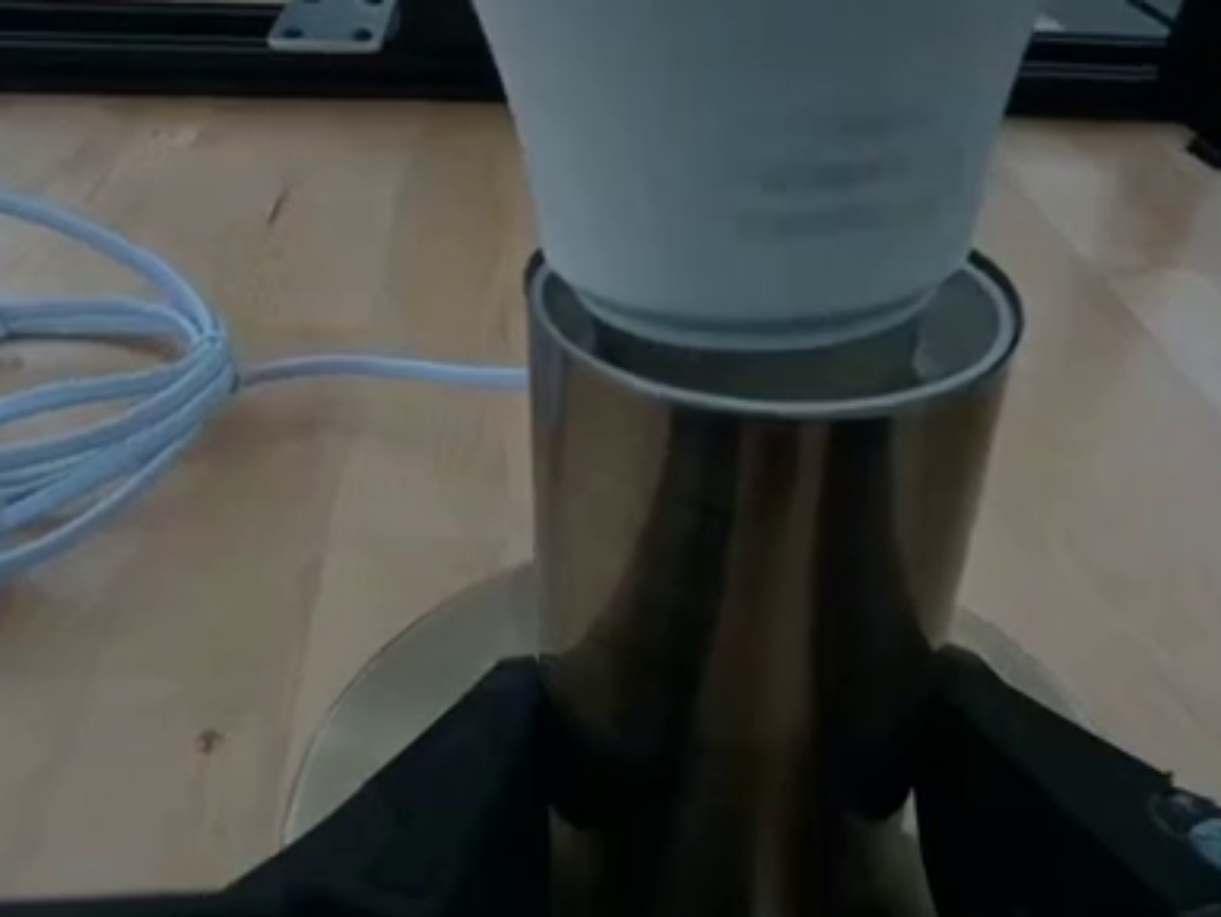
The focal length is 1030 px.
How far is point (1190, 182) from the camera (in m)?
0.45
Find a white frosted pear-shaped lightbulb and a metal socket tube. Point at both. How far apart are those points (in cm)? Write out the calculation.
White frosted pear-shaped lightbulb: pixel (756, 84), depth: about 5.7 cm
Metal socket tube: pixel (756, 480), depth: about 7.2 cm
Gap across the image: about 2.1 cm
Depth gap = 7.2 - 5.7 = 1.5 cm
Total distance = sqrt(gap across the image^2 + depth gap^2) = sqrt(2.1^2 + 1.5^2) = 2.6 cm
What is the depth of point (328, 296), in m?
0.33
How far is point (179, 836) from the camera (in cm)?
18.7
